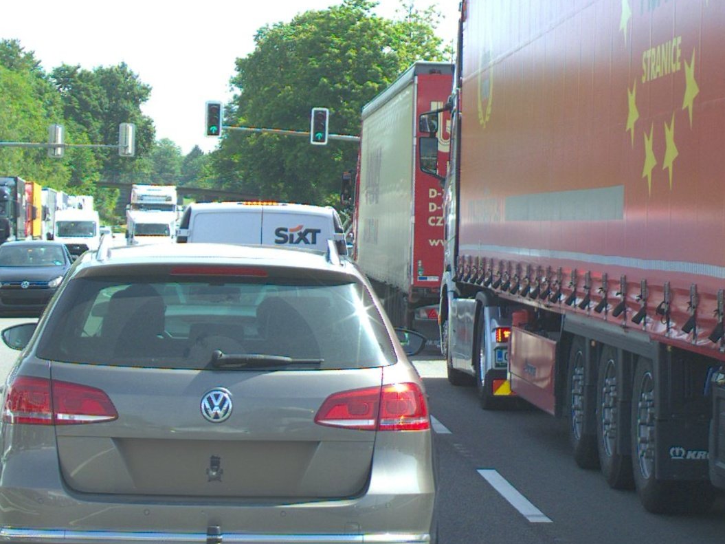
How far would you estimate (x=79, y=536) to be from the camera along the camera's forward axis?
329 inches

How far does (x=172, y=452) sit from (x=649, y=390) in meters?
5.89

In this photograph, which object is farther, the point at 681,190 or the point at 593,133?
the point at 593,133

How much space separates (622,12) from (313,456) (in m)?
6.64

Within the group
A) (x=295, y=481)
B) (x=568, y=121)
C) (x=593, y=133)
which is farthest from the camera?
(x=568, y=121)

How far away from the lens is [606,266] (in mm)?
14922

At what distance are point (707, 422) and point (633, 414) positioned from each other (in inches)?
68.8

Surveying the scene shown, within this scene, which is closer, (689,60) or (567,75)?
(689,60)

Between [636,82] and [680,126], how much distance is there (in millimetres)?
1435

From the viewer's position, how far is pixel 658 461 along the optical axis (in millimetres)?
13452

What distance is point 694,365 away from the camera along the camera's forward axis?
1257 centimetres

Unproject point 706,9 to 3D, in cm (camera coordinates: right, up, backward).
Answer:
(172, 130, -1179)

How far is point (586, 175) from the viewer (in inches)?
632

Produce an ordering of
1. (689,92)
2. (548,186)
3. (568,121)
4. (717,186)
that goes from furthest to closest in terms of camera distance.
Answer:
(548,186), (568,121), (689,92), (717,186)

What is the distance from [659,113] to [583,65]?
3.12 m

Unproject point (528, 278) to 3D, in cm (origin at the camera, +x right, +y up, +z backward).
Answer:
(134, -5, -1911)

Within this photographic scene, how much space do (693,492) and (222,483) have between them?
509cm

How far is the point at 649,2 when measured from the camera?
44.5 feet

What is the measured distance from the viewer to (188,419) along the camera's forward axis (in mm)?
8407

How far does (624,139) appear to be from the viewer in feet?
47.2

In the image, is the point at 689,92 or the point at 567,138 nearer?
the point at 689,92

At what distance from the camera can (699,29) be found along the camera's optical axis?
12028 mm

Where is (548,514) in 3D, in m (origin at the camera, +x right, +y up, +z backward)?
(1.04, -1.34, -13.13)
